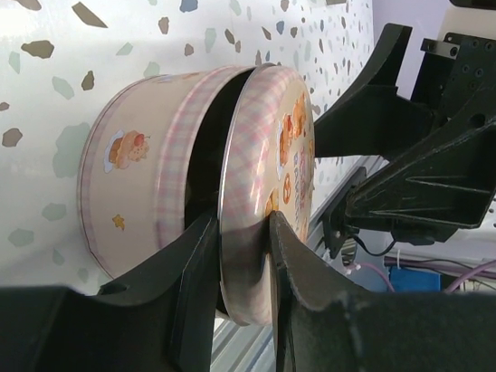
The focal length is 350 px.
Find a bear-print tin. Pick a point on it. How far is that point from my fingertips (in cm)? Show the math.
Where the fingertips would meet: at (243, 216), depth ~ 14.8 cm
Bear-print tin: at (268, 167), depth ~ 13.7 cm
Ahead = object depth - fingertip depth = 13.7 - 14.8 = -1.1 cm
Right of the fingertips ~ 1.0 cm
Down from the fingertips ~ -2.0 cm
Straight-line distance = sqrt(ahead**2 + right**2 + down**2) = sqrt((-1.1)**2 + 1.0**2 + (-2.0)**2) = 2.5 cm
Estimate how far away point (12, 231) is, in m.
0.14
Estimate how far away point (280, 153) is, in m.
0.15
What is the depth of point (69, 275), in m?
0.16
